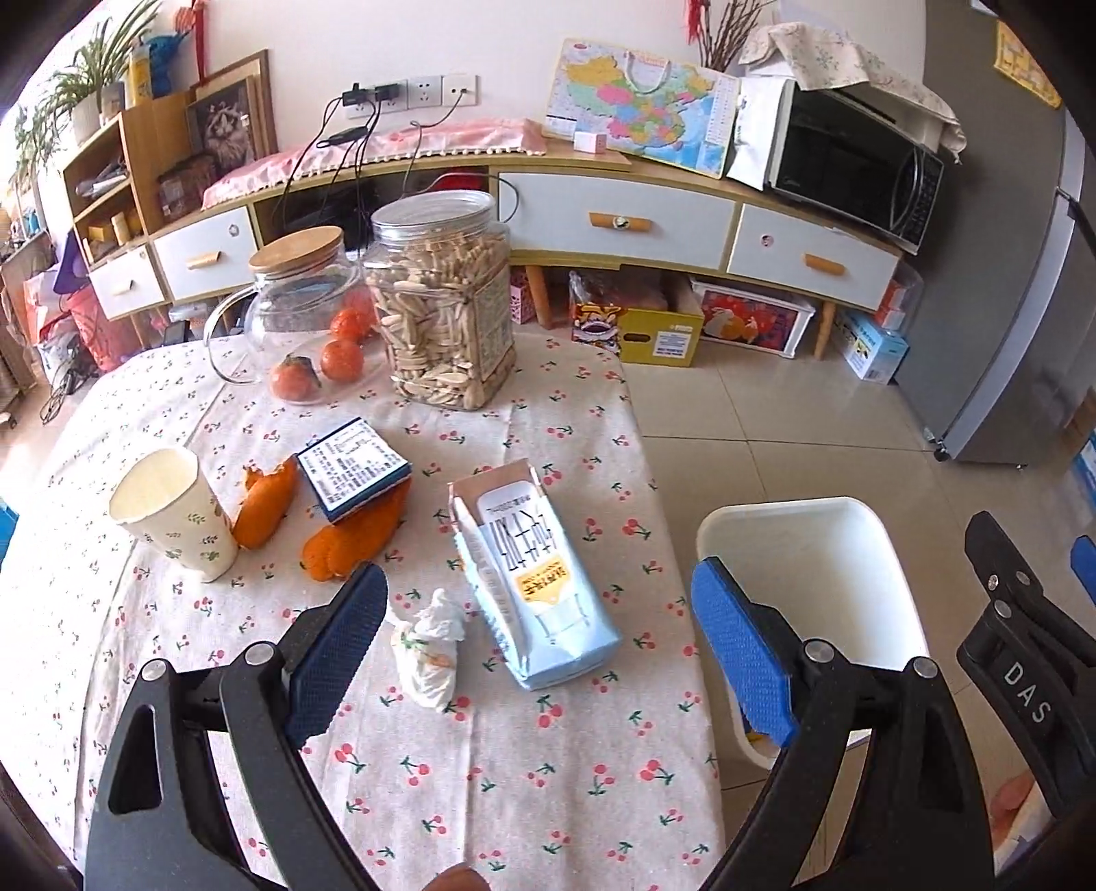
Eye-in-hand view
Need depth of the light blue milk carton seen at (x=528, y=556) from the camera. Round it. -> about 21 cm
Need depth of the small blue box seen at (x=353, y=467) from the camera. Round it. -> about 24 cm
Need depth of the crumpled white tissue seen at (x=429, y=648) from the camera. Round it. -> about 18 cm
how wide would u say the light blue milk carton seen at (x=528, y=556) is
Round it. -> about 5 cm
